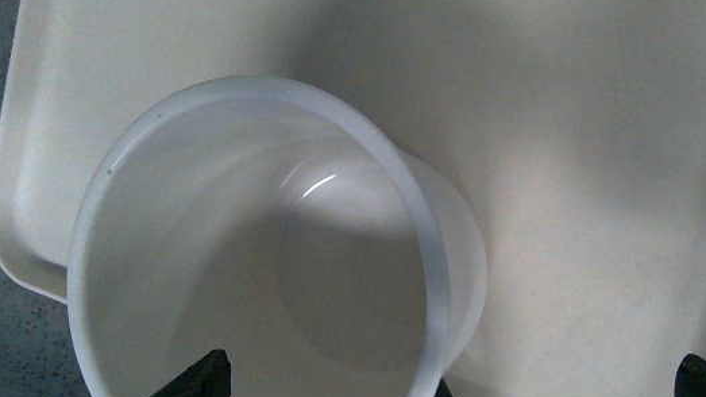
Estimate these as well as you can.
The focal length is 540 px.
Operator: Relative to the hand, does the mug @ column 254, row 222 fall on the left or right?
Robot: left
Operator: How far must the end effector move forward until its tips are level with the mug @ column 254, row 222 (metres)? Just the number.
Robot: 0.091
